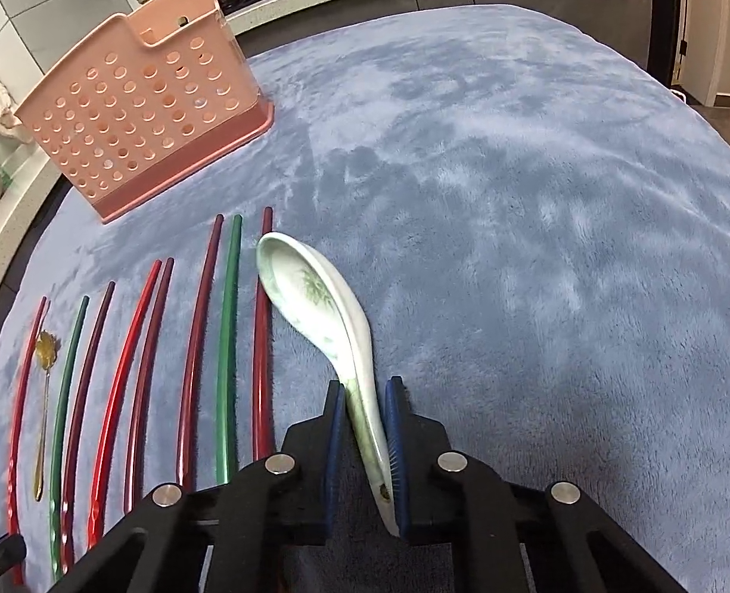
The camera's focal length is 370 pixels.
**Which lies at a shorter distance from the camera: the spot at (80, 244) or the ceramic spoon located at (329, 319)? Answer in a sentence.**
From the camera's viewpoint, the closer of the spot at (80, 244) and the ceramic spoon located at (329, 319) is the ceramic spoon located at (329, 319).

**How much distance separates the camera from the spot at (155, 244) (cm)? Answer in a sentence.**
The estimated depth of the spot at (155, 244) from the camera is 21 cm.

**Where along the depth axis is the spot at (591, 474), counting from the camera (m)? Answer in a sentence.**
The spot at (591, 474) appears at a camera distance of 0.09 m.

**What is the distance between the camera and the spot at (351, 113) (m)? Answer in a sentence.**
From the viewpoint of this photo, the spot at (351, 113) is 0.22 m away.

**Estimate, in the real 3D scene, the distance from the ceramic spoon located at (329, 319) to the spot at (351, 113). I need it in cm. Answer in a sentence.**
Between the ceramic spoon located at (329, 319) and the spot at (351, 113), the distance is 15 cm.

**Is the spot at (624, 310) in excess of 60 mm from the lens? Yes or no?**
yes

